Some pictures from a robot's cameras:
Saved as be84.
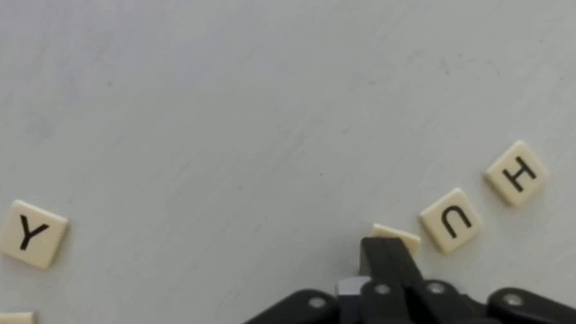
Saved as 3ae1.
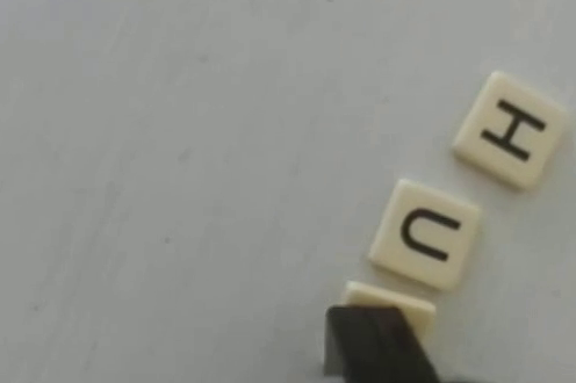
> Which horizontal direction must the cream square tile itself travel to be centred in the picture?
left
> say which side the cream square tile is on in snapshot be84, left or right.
left
